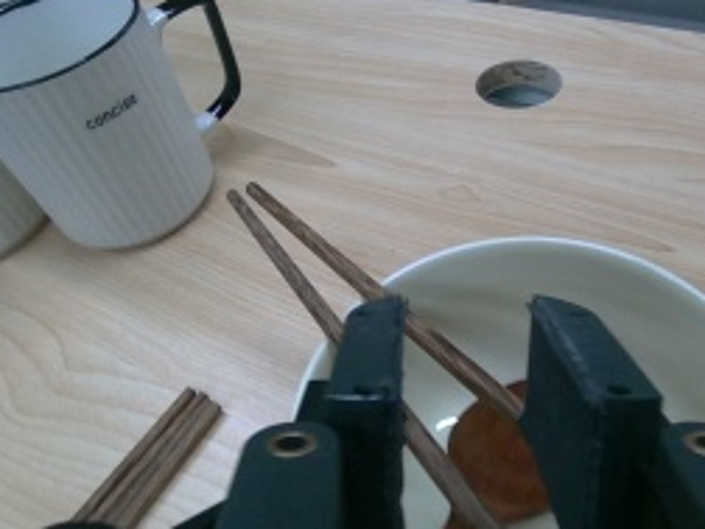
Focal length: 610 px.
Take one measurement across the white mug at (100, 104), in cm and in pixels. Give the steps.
True span ≈ 12.5 cm
Edges: (17, 174), (217, 7)
Span in pixels = √((217 − 17)² + (174 − 7)²) = 261 px
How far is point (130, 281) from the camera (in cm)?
29.4
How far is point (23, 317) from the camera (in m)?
0.29
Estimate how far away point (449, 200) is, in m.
0.30
